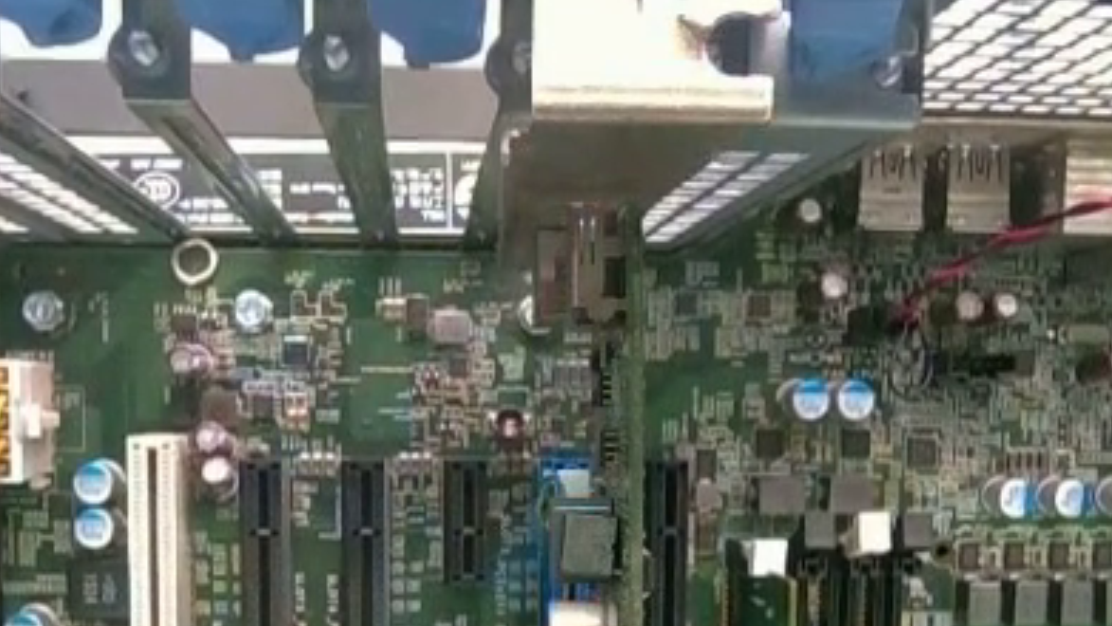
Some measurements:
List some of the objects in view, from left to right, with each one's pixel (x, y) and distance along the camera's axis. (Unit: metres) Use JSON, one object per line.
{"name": "blue silver capacitor", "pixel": [98, 482], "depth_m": 0.220}
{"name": "black PCI slot", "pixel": [464, 487], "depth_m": 0.226}
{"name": "blue silver capacitor", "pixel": [806, 399], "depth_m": 0.229}
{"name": "blue silver capacitor", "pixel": [854, 396], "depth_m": 0.229}

